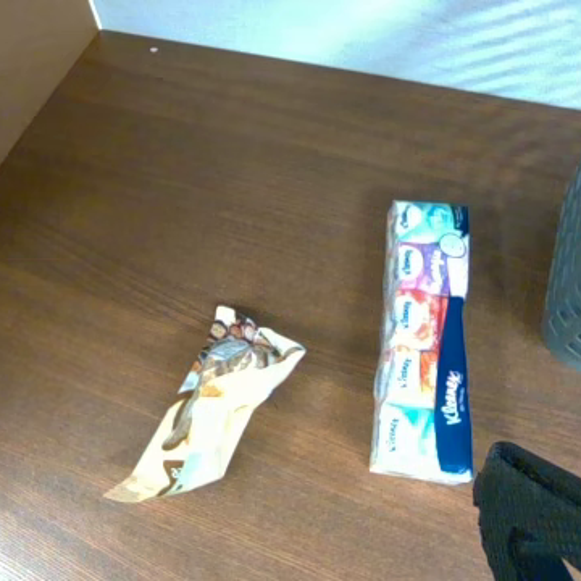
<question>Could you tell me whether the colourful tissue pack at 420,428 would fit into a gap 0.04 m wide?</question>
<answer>no</answer>
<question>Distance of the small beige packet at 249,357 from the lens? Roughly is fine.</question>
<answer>0.48 m</answer>
